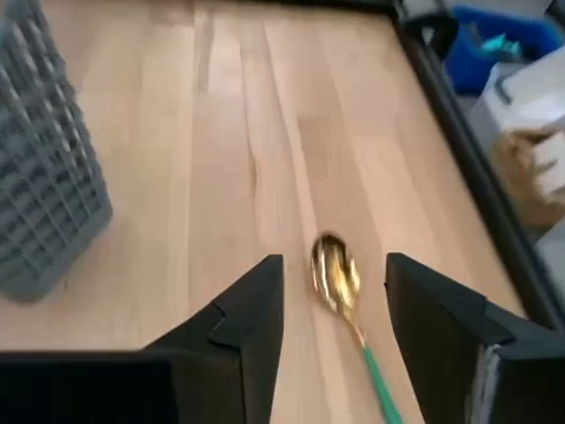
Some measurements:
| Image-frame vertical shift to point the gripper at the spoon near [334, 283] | down |
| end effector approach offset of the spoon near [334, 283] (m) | 0.13 |
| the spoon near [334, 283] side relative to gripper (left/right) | right |
